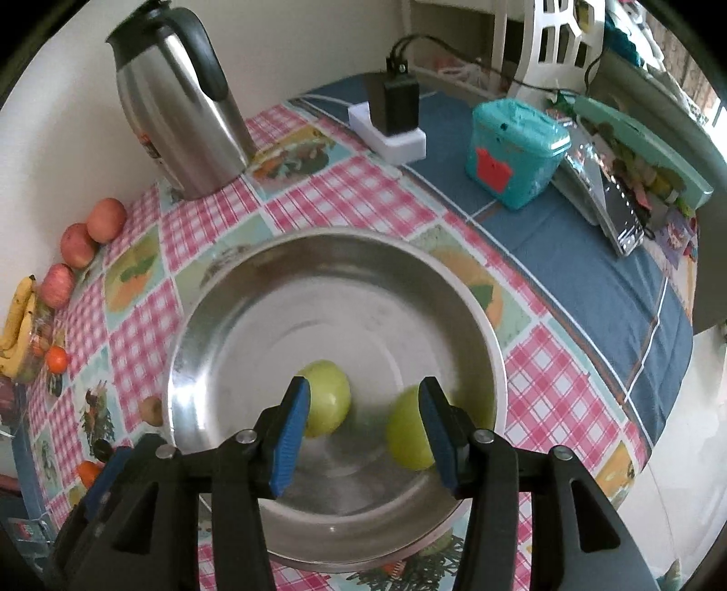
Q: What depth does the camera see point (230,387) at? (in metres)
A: 0.194
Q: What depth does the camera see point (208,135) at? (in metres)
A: 0.231
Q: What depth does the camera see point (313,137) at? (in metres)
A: 0.304
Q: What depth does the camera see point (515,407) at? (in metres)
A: 0.165
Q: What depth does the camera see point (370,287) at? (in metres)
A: 0.209
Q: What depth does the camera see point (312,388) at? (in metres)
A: 0.157
